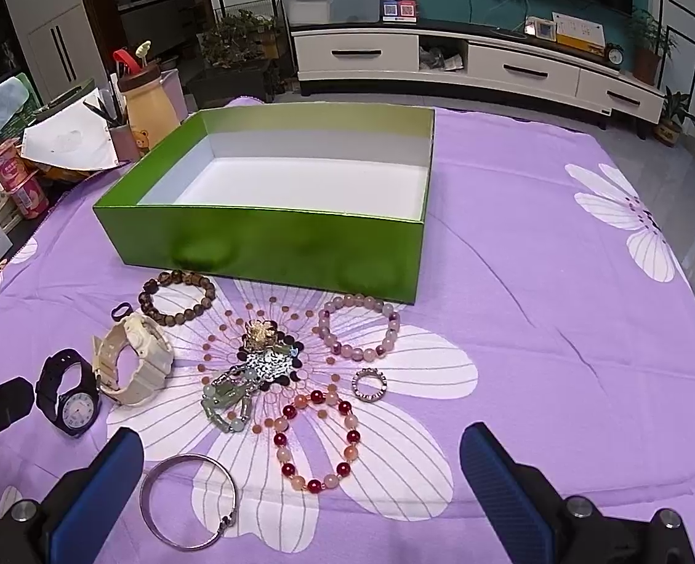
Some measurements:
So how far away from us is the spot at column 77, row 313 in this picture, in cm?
28.5 centimetres
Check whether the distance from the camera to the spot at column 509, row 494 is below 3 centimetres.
no
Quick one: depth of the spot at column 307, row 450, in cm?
20.3 centimetres
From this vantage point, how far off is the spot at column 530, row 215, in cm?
35.0 centimetres
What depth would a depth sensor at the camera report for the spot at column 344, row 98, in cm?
176.0 centimetres
